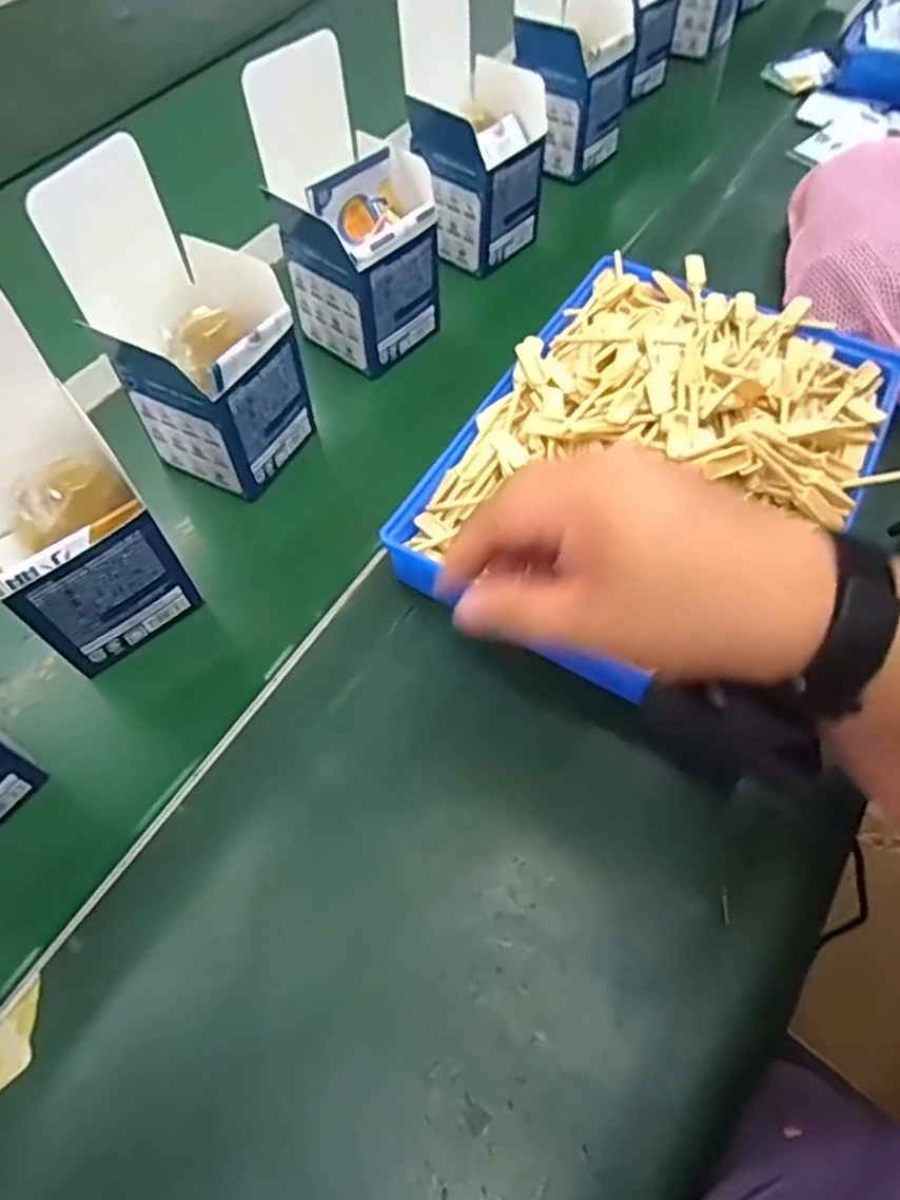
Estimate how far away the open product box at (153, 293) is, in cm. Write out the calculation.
Edges: (91, 147), (280, 471)
Physical span ≈ 22.9 cm
Span in pixels = √((280 − 91)² + (471 − 147)²) = 375 px
Focal length ≈ 710 px
Depth = focal length × physical span ÷ span in pixels = 710 × 22.9 ÷ 375 = 43.4 cm
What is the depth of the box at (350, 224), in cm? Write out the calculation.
Edges: (304, 37), (394, 365)
Physical span ≈ 24.1 cm
Span in pixels = √((394 − 304)² + (365 − 37)²) = 340 px
Depth = focal length × physical span ÷ span in pixels = 710 × 24.1 ÷ 340 = 50.3 cm
